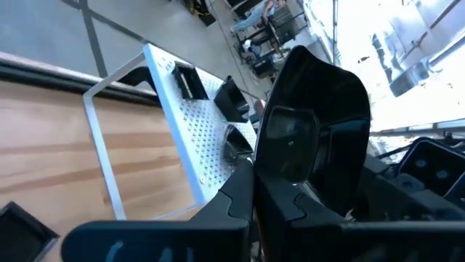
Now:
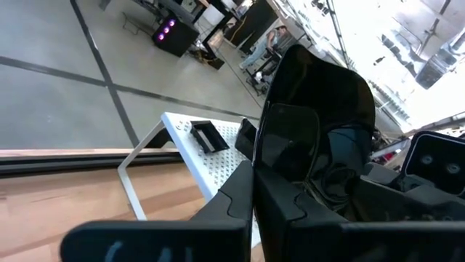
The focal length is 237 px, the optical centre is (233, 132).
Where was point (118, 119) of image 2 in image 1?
[88, 51]
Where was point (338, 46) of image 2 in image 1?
[330, 35]
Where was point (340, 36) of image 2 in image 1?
[335, 24]
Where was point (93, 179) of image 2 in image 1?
[53, 99]
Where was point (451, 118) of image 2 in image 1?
[407, 128]
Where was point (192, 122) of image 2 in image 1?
[175, 62]
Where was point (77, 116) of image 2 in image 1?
[40, 34]
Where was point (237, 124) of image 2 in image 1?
[220, 81]
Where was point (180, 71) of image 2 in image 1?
[167, 17]
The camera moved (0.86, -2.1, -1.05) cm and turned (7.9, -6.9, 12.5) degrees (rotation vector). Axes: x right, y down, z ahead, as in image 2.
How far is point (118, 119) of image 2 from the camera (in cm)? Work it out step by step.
Match in image 1: (88, 51)
Lens distortion: small
Corrected for the turn = (88, 51) rotated by (-7.9, 6.9, -12.5) degrees = (119, 117)
Disparity in y = 117 - 119 = -2 px, too small to triangulate
Depth ~ 177.9 cm
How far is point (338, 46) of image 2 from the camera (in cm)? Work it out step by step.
Match in image 1: (330, 35)
Lens distortion: small
Corrected for the turn = (330, 35) rotated by (-7.9, 6.9, -12.5) degrees = (338, 46)
Disparity in x = 338 - 338 = 0 px, too small to triangulate
Depth ~ 482.3 cm
